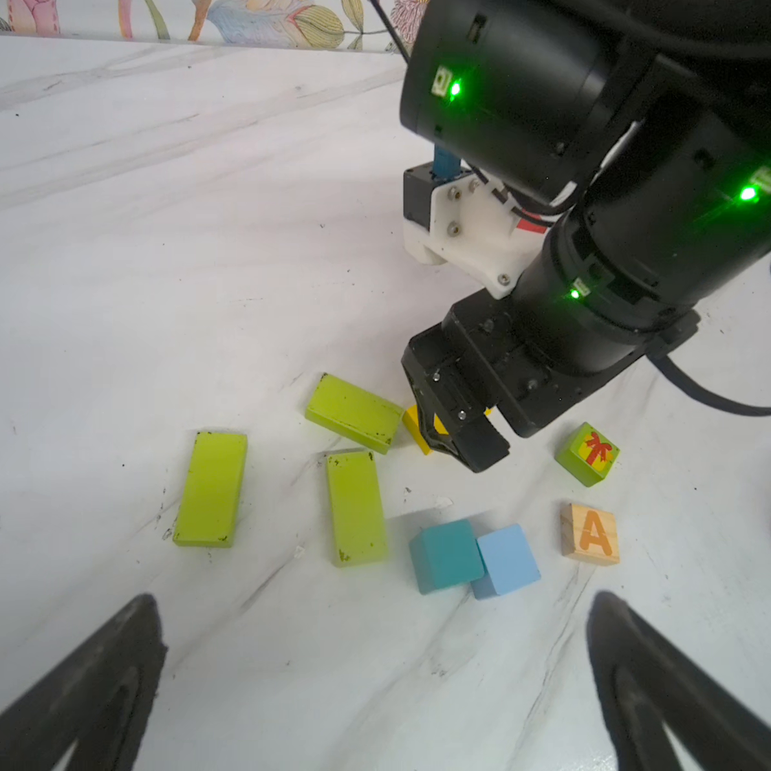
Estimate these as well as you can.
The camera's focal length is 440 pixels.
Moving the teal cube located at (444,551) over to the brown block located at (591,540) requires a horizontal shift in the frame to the right.
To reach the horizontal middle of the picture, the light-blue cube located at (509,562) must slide left.
